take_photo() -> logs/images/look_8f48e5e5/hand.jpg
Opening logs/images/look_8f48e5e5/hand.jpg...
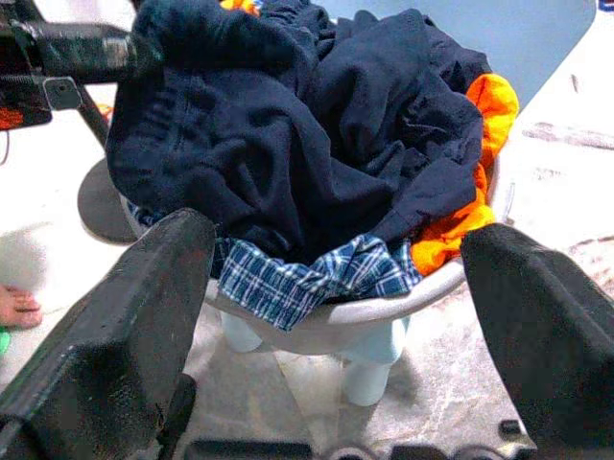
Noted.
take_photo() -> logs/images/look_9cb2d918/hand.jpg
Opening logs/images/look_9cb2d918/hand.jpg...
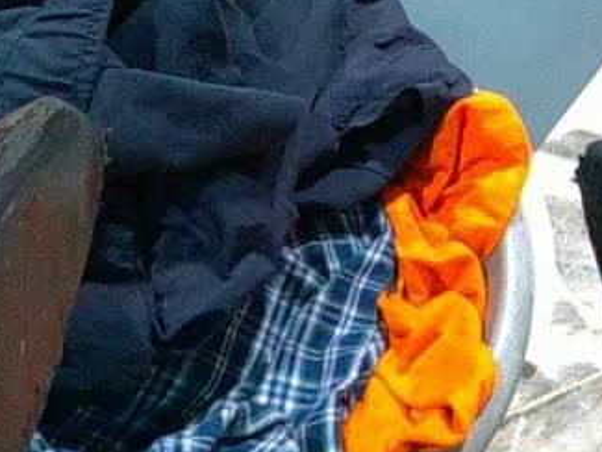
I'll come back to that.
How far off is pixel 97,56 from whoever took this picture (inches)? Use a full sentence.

The distance between the lens and pixel 97,56 is 11.0 inches.

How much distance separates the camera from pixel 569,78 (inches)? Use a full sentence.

Pixel 569,78 lies at roughly 18.6 inches from the camera.

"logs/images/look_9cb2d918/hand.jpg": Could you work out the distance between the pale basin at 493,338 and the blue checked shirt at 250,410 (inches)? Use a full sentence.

In the real scene, the pale basin at 493,338 and the blue checked shirt at 250,410 are separated by 4.3 inches, point to point.

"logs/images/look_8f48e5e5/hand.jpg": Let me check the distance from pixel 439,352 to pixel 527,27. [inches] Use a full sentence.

Taking depth into account, pixel 439,352 and pixel 527,27 are 24.6 inches apart.

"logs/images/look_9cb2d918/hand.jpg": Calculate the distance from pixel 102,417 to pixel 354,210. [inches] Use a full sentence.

Taking depth into account, pixel 102,417 and pixel 354,210 are 5.9 inches apart.

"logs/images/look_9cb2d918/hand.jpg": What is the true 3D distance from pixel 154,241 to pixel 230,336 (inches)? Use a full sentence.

Taking depth into account, pixel 154,241 and pixel 230,336 are 2.2 inches apart.

